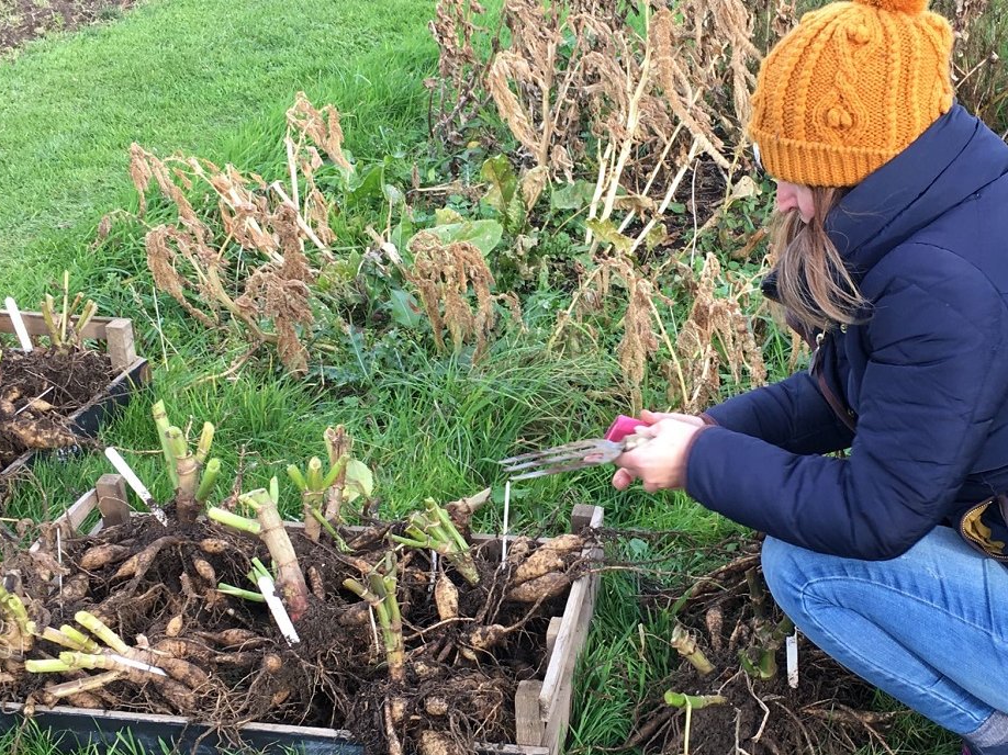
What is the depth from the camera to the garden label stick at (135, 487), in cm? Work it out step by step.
Edge pixels: (106, 447), (167, 523)
Real size across the line of sight ≈ 19.9 cm
Size in the image = √((167 - 106)² + (523 - 447)²) = 97 px
Focal length ≈ 1060 px
Distance = focal length · real size / size in the image = 1060 · 19.9 / 97 = 217.5 cm
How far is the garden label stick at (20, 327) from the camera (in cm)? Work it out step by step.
Edge pixels: (7, 296), (29, 352)
Real size across the line of sight ≈ 16.4 cm
Size in the image = √((29 - 7)² + (352 - 296)²) = 60 px
Distance = focal length · real size / size in the image = 1060 · 16.4 / 60 = 289.7 cm
